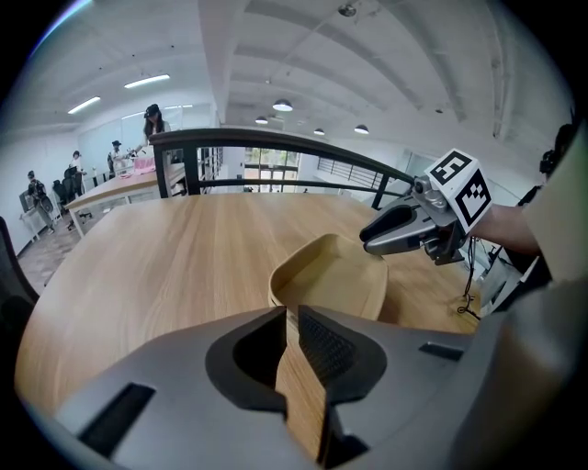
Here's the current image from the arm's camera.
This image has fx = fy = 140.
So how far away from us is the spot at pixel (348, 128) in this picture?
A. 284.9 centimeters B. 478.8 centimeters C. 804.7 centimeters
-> B
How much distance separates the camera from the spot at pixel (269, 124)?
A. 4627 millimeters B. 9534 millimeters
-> A
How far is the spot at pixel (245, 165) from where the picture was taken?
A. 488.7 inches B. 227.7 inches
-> B
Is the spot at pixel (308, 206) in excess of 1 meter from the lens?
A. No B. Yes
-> A
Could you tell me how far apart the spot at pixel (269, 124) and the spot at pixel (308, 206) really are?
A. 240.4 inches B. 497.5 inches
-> A
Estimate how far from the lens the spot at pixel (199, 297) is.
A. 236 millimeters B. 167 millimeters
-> B
